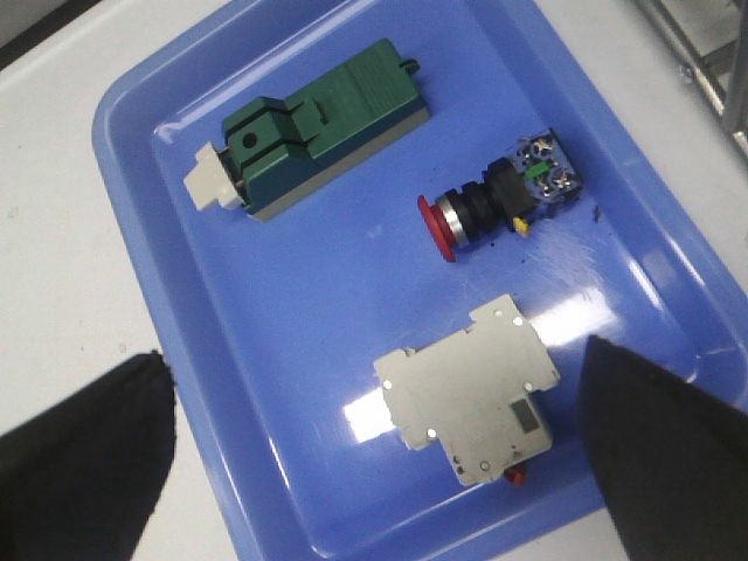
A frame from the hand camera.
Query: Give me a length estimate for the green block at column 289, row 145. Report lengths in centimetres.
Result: 12.0
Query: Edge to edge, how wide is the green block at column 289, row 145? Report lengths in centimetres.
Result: 5.1
